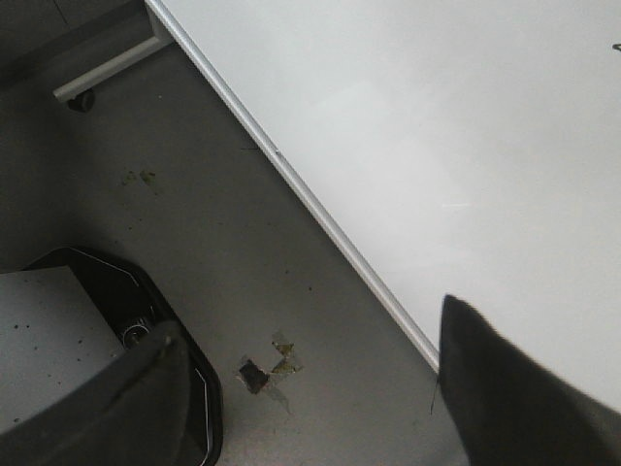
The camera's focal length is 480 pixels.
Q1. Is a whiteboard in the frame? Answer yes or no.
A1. yes

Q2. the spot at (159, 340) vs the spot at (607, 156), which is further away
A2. the spot at (607, 156)

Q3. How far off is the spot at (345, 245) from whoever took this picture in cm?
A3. approximately 46.0 cm

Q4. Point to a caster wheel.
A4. (82, 97)

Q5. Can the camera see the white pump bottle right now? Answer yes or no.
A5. no

